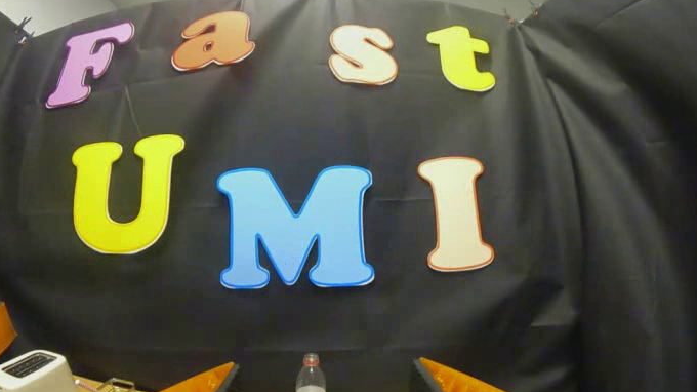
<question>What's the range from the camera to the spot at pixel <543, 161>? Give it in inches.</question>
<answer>30.0 in</answer>
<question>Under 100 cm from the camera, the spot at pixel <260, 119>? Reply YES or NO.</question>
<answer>YES</answer>
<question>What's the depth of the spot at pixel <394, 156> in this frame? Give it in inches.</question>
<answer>29.3 in</answer>
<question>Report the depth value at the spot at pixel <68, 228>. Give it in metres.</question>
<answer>0.603 m</answer>
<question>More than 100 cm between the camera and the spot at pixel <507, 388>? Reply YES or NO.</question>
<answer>NO</answer>
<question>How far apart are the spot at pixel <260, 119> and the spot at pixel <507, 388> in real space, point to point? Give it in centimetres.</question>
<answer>100.3 cm</answer>
